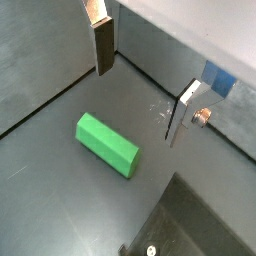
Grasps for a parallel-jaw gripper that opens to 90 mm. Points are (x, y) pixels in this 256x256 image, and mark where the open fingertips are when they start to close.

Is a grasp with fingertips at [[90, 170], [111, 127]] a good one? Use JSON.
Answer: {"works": true}

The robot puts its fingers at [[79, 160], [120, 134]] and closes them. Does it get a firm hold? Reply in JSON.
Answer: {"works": true}

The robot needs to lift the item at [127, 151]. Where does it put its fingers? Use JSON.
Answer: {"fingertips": [[96, 180], [109, 122]]}

